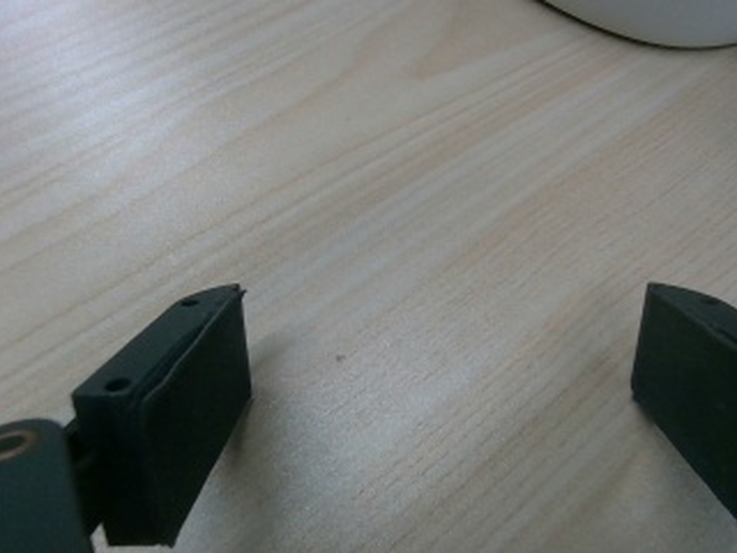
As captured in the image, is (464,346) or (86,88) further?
(86,88)

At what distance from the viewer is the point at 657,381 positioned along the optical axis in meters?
0.081

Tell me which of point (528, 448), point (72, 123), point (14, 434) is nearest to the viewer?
point (14, 434)

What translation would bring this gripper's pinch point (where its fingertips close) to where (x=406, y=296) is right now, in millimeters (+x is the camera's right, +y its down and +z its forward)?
(-9, -3, 4)

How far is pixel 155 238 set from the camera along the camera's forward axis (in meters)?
0.127

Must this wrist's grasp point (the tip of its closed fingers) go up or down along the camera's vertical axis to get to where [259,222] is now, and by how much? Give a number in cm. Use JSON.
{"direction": "up", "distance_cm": 2.1}

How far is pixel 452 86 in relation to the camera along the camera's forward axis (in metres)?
0.148

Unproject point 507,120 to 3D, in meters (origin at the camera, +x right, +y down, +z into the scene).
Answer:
(0.040, -0.045, 0.141)

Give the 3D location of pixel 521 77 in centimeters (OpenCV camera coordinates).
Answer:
(4.7, -6.1, 15.0)

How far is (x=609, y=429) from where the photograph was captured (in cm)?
9.9

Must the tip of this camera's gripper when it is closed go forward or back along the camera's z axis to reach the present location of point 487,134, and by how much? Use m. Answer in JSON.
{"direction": "forward", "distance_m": 0.026}

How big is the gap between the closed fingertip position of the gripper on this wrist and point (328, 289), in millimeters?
28

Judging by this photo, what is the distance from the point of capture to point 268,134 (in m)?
0.142

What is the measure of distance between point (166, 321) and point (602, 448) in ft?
0.279

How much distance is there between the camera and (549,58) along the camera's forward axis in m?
0.153

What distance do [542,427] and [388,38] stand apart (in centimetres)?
12.6

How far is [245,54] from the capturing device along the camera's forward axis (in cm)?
15.8

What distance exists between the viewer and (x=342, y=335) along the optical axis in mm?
112

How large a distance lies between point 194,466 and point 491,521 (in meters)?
0.055

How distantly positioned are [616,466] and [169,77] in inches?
6.22

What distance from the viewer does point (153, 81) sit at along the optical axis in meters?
0.154

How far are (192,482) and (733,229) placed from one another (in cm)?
13.4

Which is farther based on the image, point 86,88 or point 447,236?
point 86,88

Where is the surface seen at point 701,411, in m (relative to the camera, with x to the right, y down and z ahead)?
(0.050, 0.020, 0.071)

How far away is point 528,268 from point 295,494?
0.072 metres

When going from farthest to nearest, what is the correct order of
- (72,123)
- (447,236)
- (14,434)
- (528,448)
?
(72,123) > (447,236) > (528,448) > (14,434)

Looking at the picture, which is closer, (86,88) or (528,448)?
(528,448)
